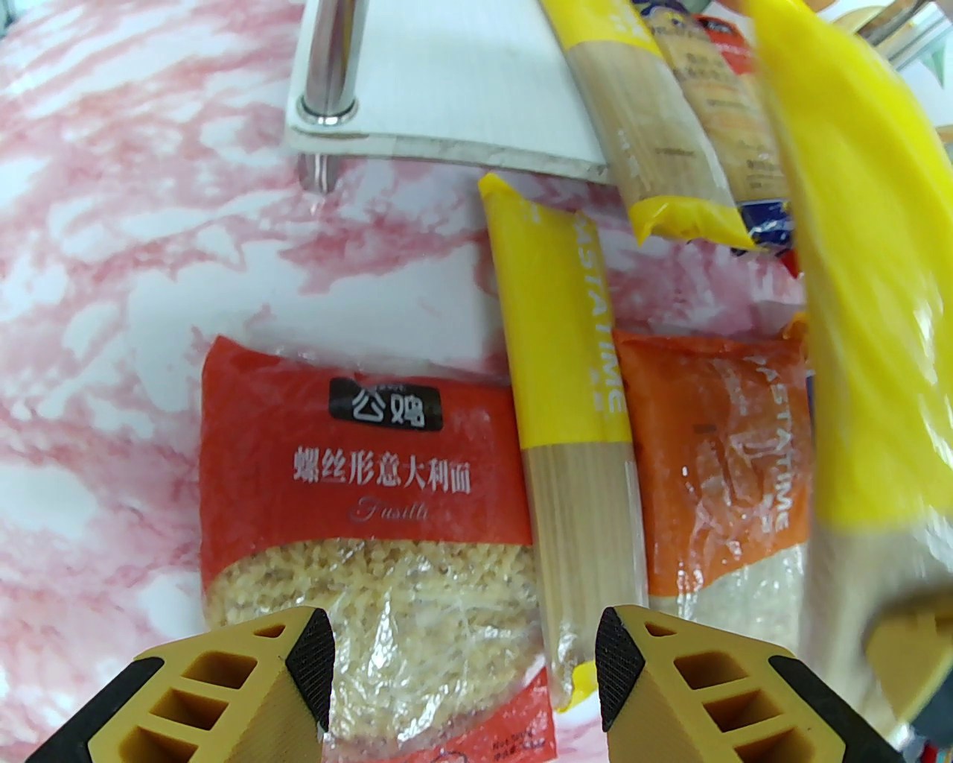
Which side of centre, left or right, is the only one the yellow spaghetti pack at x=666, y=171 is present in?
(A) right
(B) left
A
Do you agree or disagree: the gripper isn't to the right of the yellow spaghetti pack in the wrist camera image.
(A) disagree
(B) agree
B
